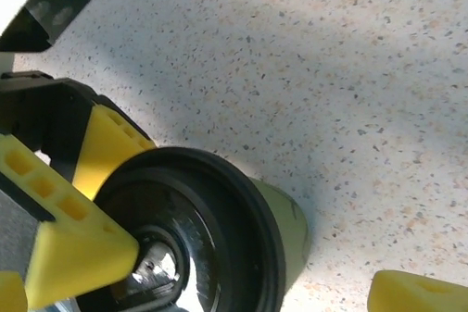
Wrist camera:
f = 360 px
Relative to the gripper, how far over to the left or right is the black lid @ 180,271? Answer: 0.5 centimetres to the left, roughly.
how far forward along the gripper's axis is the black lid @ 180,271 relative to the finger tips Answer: Approx. 2.1 centimetres.
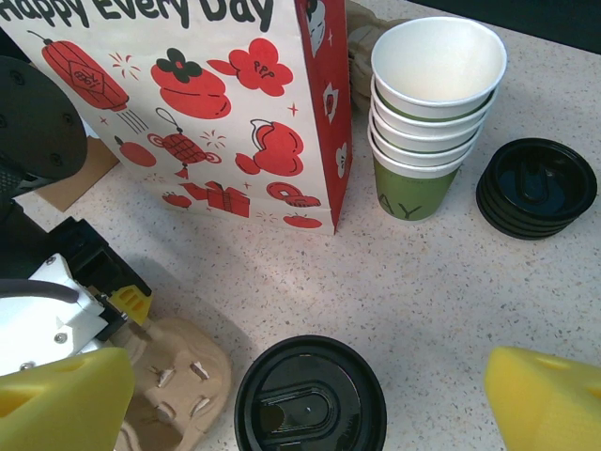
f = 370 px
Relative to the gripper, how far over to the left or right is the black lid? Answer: 0.3 centimetres to the right, roughly.
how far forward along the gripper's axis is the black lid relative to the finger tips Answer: Approx. 7.5 centimetres.
